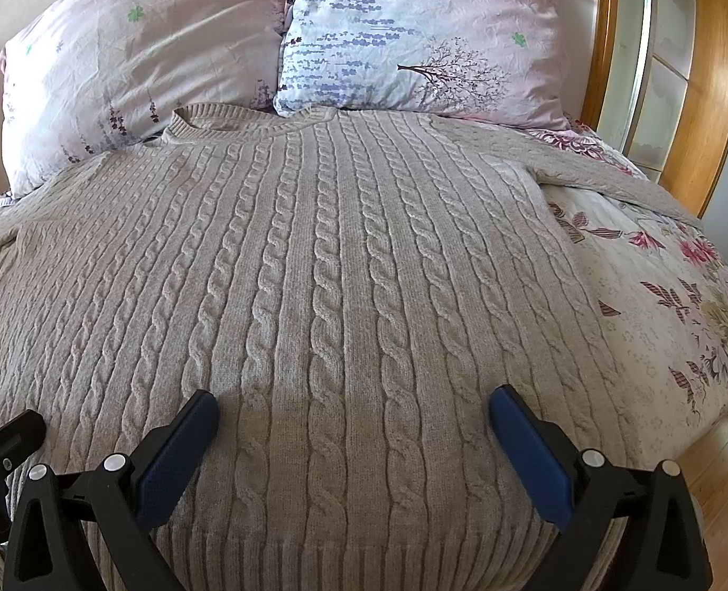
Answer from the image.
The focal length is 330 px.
Operator: Is it the point at 520,304 or the point at 340,403 that's farther from the camera?
Robot: the point at 520,304
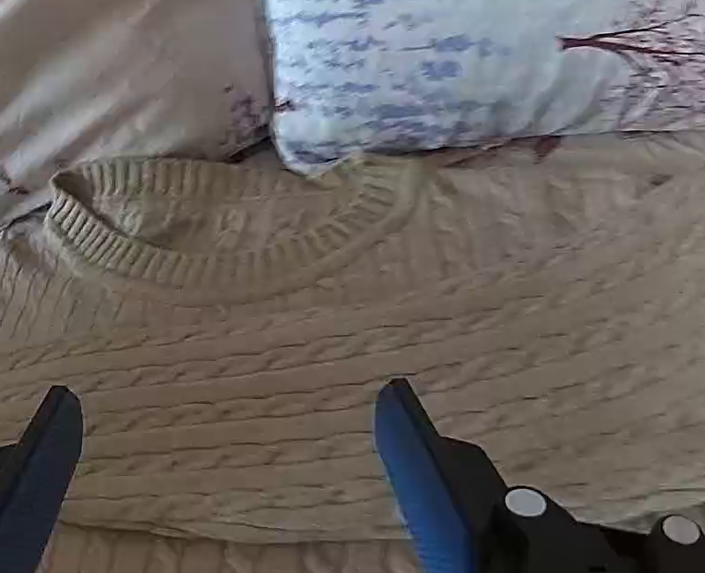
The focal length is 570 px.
Operator: Is it the point at 40,448 or the point at 223,205 that's farther from the camera?
Robot: the point at 223,205
